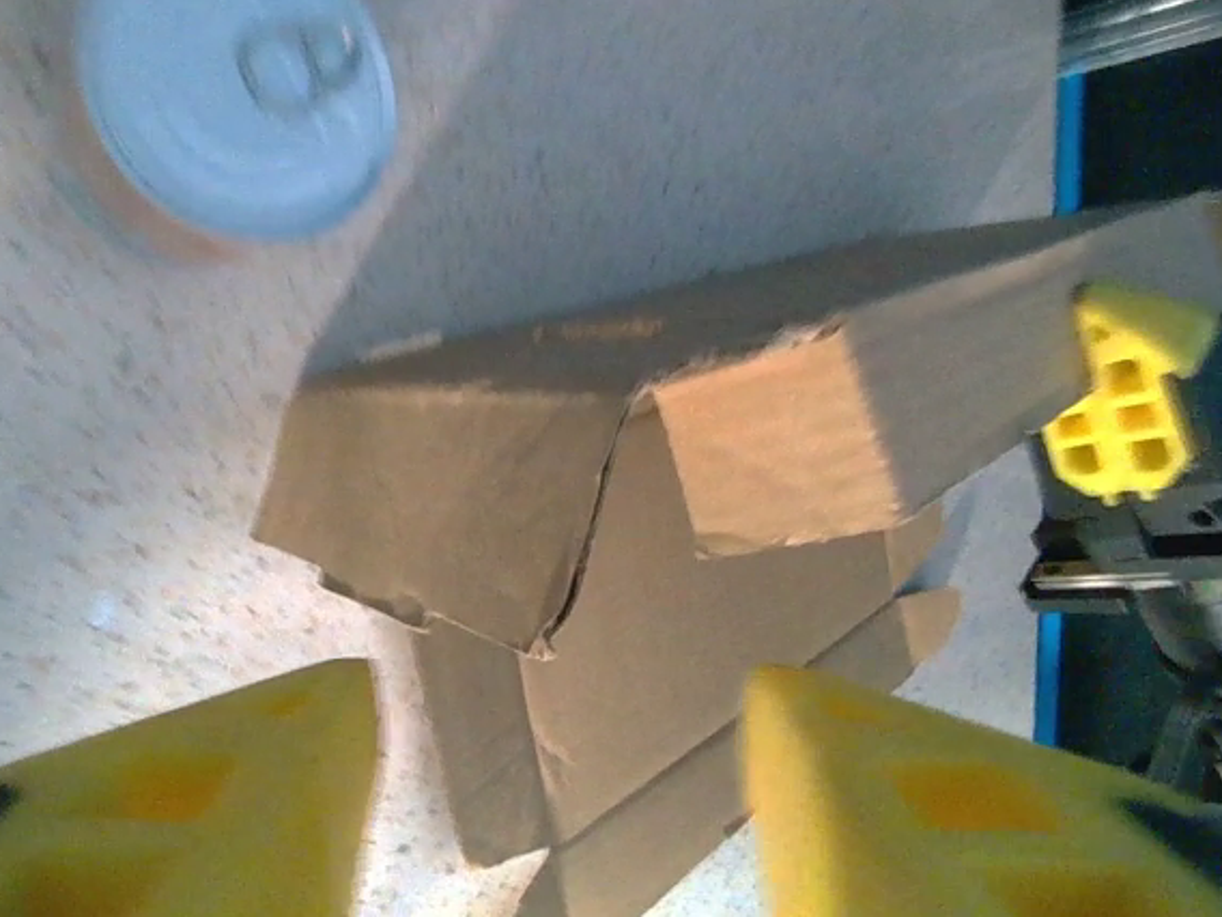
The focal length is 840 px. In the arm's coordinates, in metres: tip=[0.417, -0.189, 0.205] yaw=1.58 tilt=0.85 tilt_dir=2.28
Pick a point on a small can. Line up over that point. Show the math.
Small can: at (231, 119)
Where the gripper would land: (128, 533)
Offset right in the picture ~ 0.006 m
Offset up in the picture ~ 0.103 m
Picture right, in the arm's axes = (cos(yaw), sin(yaw)) = (cos(1.58), sin(1.58)) = (-0.009, 1.000)
Picture up, in the arm's axes = (-sin(yaw), cos(yaw)) = (-1.000, -0.009)
Move = offset right * picture right + offset up * picture up = 0.006 * (-0.009, 1.000) + 0.103 * (-1.000, -0.009) = (-0.103, 0.005) m
Target = tip + move = (0.417, -0.189) + (-0.103, 0.005) = (0.314, -0.184) m
Distance to move = sqrt((-0.103)**2 + 0.005**2) = 0.103 m
Lined up already (within 0.02 m)? 0.103 >= 0.02, so no
